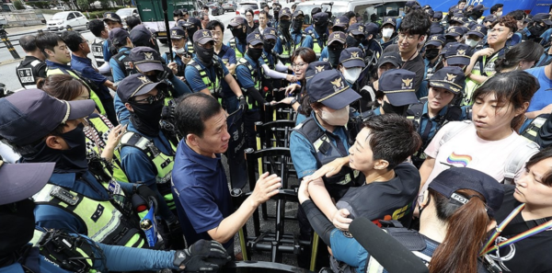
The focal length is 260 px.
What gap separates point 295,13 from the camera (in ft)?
26.4

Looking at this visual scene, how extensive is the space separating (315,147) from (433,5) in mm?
17259

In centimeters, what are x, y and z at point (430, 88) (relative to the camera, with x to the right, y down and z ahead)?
(150, -46, 250)

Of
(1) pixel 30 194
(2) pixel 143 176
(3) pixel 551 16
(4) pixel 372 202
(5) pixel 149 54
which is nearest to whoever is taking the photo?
(1) pixel 30 194

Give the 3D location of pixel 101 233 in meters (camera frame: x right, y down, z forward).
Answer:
(-1.03, 0.58, 1.52)

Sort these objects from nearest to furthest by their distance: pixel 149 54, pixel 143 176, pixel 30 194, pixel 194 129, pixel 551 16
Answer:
1. pixel 30 194
2. pixel 194 129
3. pixel 143 176
4. pixel 149 54
5. pixel 551 16

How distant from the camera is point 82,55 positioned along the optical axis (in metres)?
4.38

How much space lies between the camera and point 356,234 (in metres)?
0.70

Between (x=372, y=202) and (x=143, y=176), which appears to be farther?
(x=143, y=176)

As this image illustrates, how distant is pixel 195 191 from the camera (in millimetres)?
1657

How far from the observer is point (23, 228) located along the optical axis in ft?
3.41

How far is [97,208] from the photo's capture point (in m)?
1.54

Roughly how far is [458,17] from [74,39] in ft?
31.6

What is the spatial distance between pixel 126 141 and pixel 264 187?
1.38 m

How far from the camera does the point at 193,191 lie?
1655 millimetres

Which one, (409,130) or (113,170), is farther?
(113,170)

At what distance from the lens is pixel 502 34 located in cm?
413

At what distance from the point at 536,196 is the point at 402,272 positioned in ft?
4.46

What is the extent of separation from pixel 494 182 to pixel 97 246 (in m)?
2.00

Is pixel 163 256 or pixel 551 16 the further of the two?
pixel 551 16

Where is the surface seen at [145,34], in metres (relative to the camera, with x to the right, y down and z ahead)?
(-2.24, -1.76, 4.43)

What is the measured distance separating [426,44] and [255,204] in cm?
456

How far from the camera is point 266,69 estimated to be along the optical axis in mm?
4867
